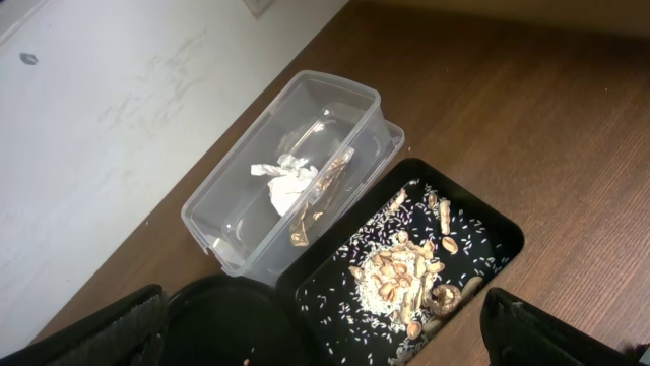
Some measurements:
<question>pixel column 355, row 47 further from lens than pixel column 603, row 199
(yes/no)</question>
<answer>Yes</answer>
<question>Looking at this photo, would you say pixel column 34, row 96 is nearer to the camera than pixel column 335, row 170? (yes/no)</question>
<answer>No</answer>
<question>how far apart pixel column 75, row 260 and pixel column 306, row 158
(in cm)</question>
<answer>53.7</answer>
